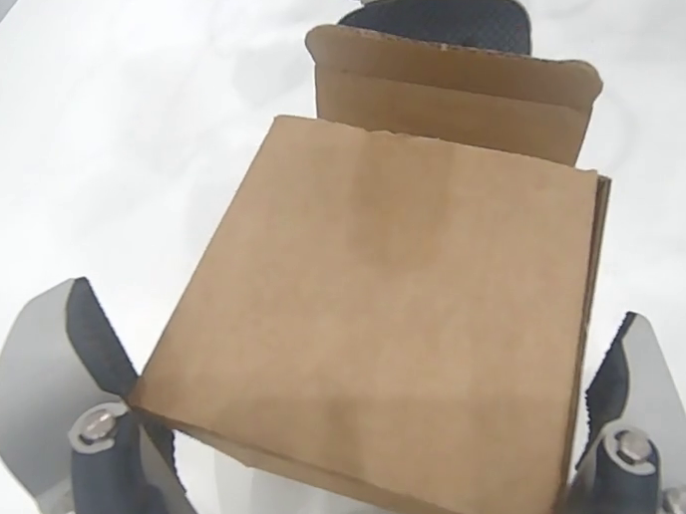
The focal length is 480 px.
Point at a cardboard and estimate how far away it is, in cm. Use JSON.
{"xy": [377, 328], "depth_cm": 9.4}
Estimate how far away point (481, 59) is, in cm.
10.9
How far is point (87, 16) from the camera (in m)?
0.31
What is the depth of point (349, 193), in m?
0.11
